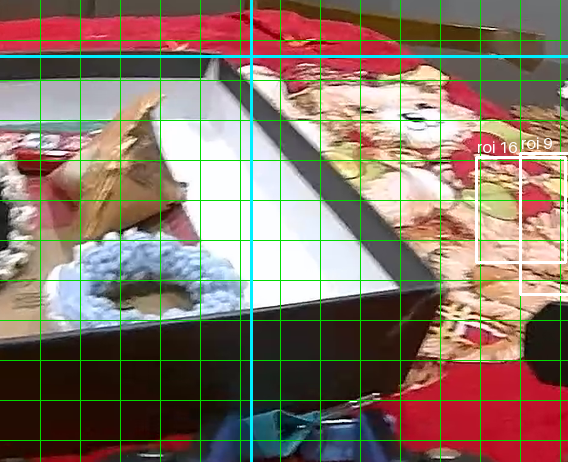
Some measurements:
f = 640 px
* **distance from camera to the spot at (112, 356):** 142 millimetres
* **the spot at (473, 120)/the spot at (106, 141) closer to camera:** the spot at (106, 141)
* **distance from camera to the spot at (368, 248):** 221 millimetres
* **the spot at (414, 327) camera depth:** 183 millimetres
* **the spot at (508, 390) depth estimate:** 210 millimetres
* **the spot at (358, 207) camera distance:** 233 millimetres
